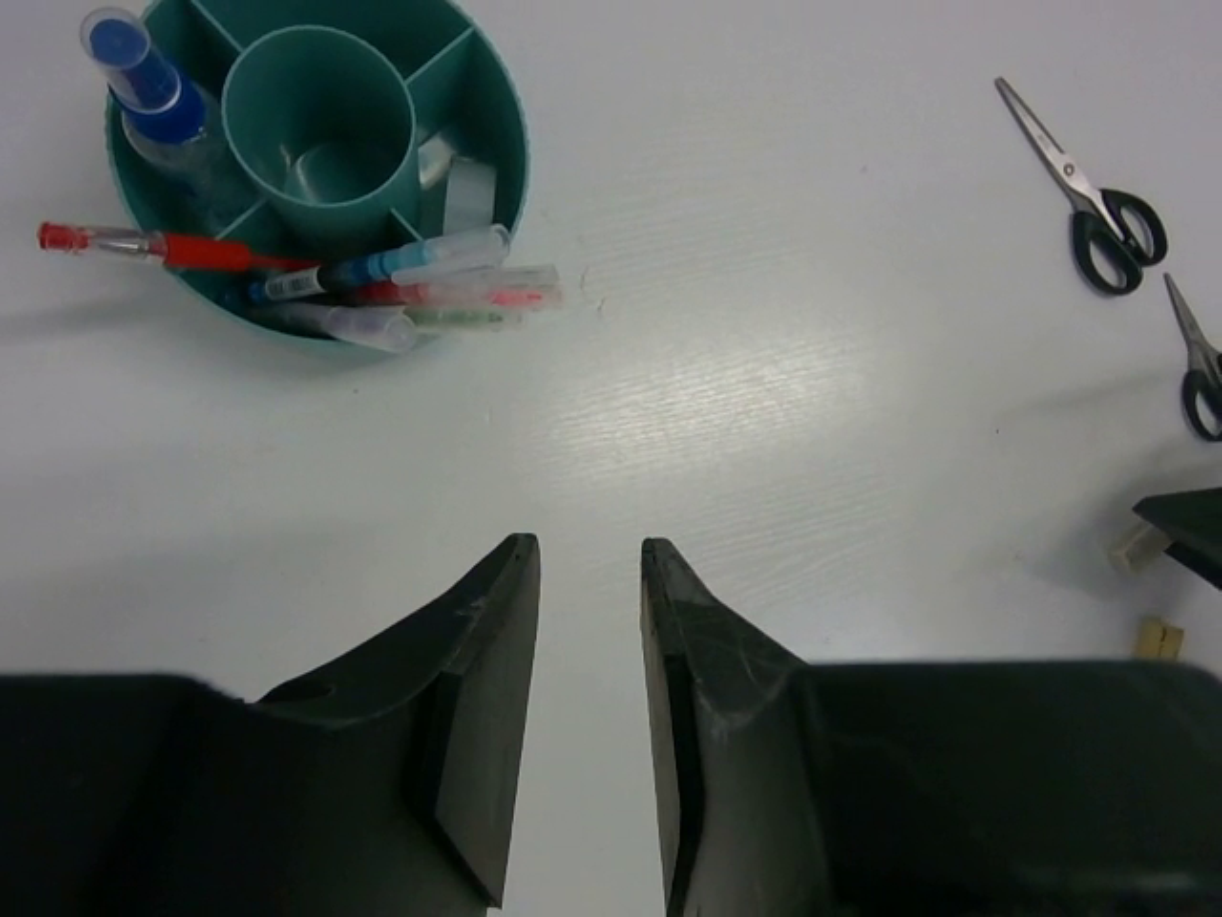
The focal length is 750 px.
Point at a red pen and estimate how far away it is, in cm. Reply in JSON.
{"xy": [193, 253], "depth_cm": 25.1}
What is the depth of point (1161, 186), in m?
0.480
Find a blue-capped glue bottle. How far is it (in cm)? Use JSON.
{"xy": [172, 115], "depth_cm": 22.7}
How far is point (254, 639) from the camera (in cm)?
36.1
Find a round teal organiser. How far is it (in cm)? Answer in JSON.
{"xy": [358, 81], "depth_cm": 27.8}
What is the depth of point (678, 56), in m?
0.405
